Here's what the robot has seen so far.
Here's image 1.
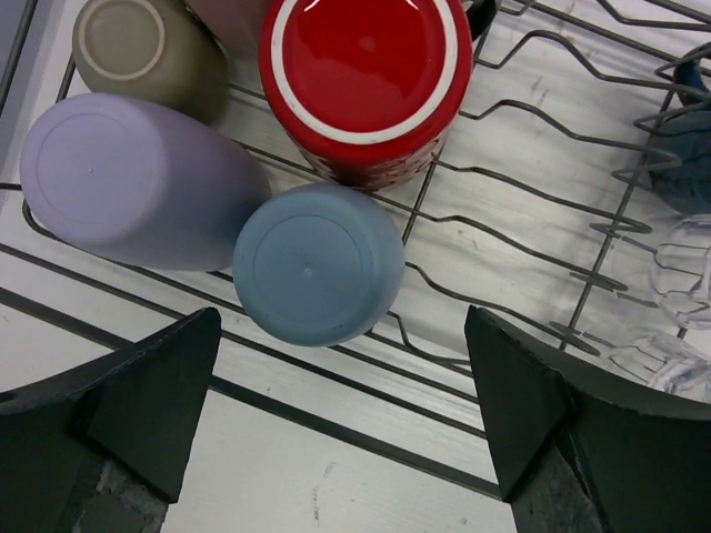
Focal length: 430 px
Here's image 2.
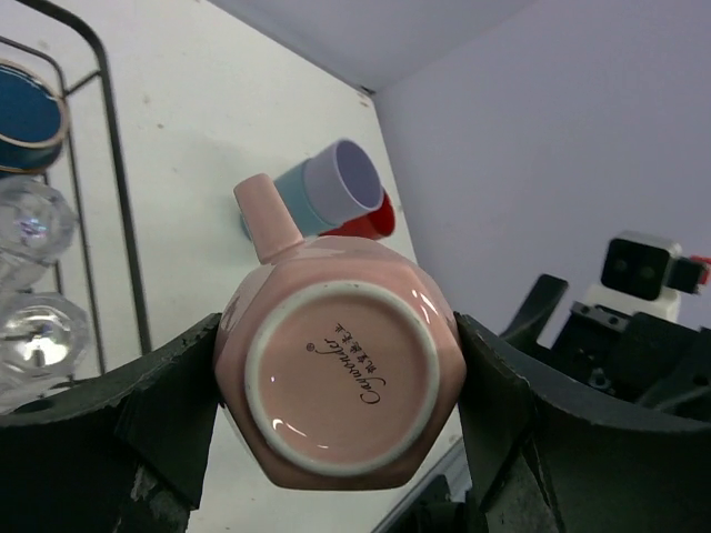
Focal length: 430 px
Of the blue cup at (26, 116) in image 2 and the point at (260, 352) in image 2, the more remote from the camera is the blue cup at (26, 116) in image 2.
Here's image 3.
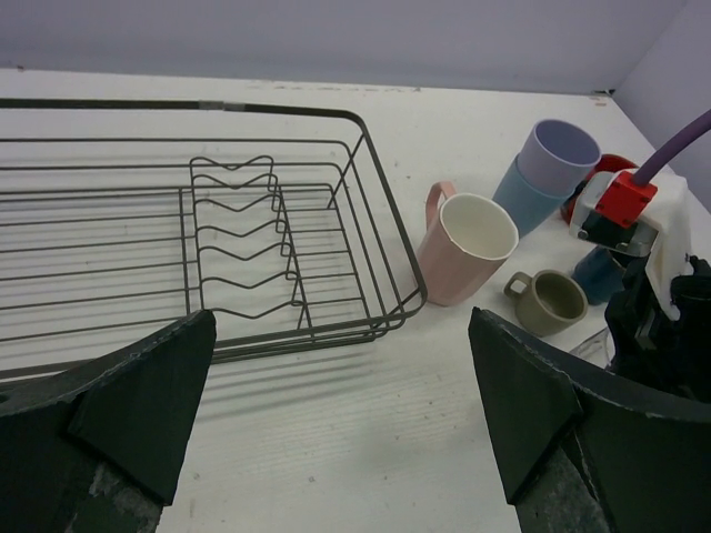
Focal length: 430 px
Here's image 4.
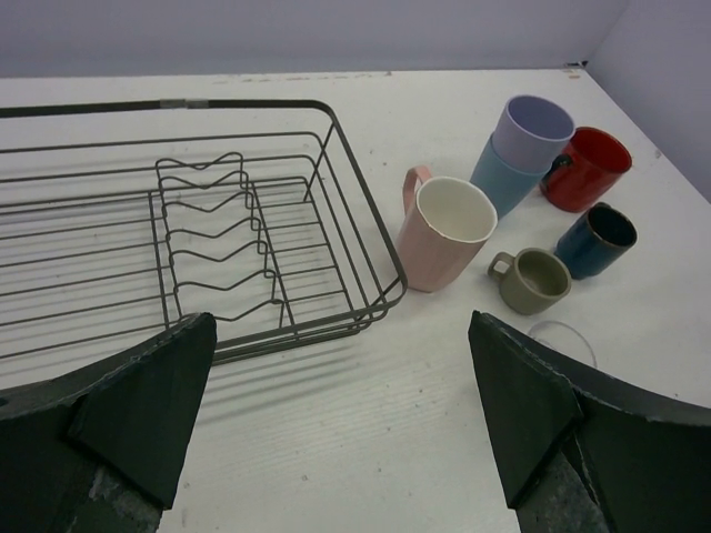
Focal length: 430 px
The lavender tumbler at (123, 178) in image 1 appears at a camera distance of 5.9 inches.
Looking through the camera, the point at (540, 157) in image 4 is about 18.0 inches away.
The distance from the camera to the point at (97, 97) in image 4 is 21.6 inches.
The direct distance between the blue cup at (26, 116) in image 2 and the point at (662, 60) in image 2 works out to 33.9 inches.
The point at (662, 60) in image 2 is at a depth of 27.6 inches.
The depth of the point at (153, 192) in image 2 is 16.0 inches.
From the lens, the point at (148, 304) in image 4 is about 16.2 inches away.
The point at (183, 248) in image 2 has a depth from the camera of 16.4 inches.
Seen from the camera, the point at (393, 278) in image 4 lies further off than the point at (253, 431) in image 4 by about 4.7 inches.
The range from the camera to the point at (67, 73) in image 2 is 14.5 inches.
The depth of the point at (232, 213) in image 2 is 19.1 inches.
